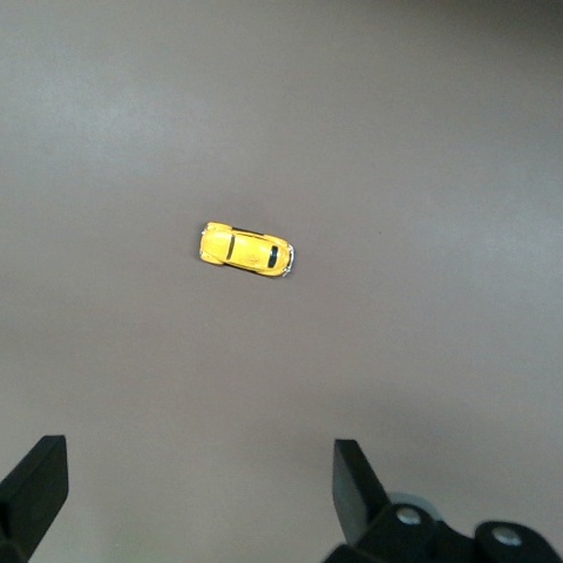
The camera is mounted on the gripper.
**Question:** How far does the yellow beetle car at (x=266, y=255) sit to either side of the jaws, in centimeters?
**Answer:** 5.1 cm to the right.

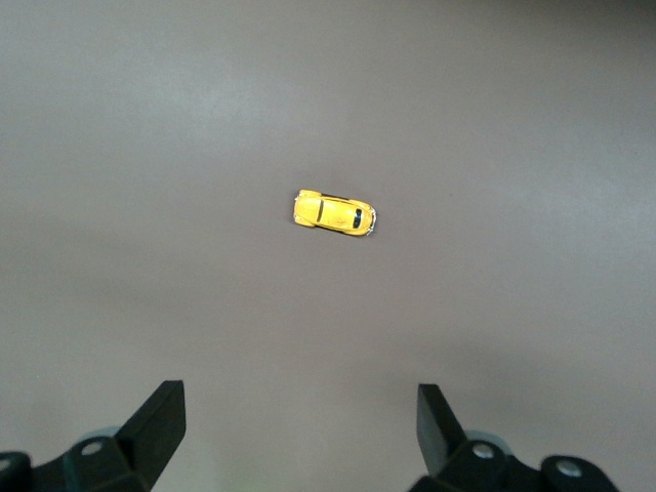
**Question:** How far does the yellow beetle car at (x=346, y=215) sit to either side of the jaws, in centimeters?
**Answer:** 3.5 cm to the right.

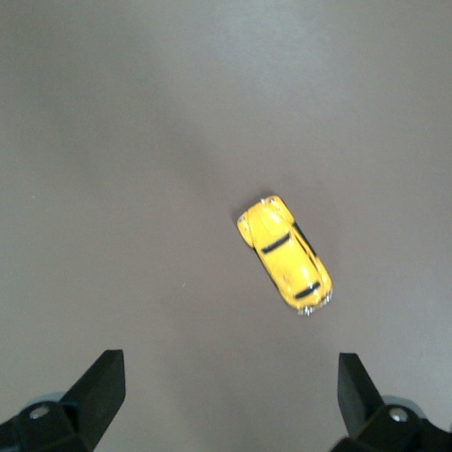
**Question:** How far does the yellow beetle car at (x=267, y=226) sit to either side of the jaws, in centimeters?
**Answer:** 2.0 cm to the right.

